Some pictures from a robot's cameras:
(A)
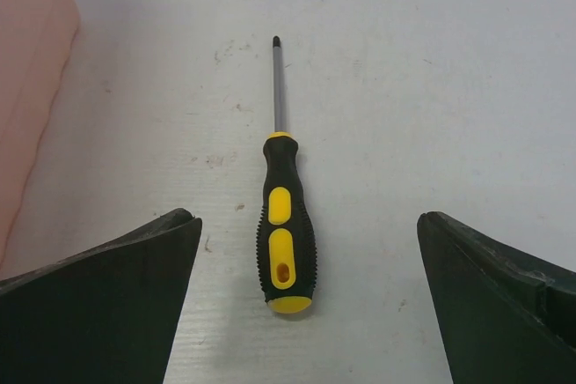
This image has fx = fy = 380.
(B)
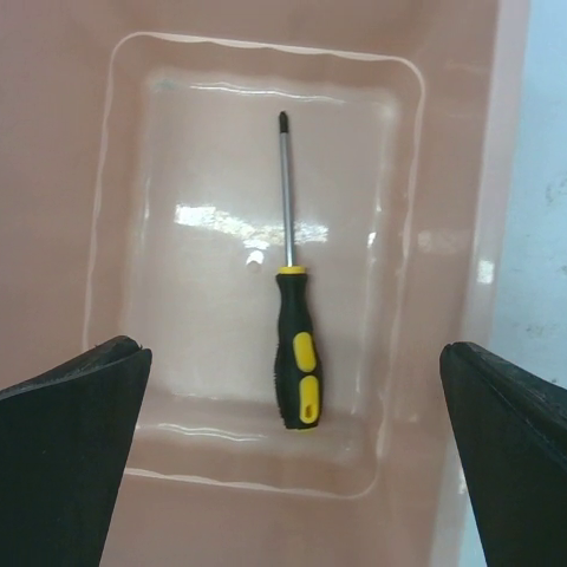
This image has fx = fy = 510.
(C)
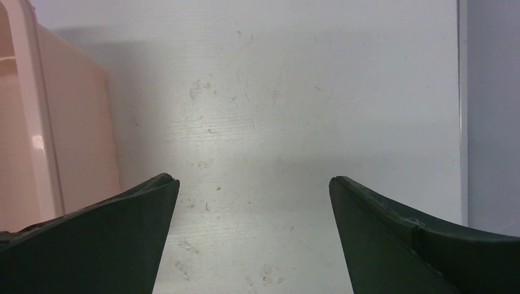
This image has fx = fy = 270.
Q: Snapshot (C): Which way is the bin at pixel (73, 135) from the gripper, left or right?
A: left
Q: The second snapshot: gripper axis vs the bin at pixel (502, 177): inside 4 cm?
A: nope
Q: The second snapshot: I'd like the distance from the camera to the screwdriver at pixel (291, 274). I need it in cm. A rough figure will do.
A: 32
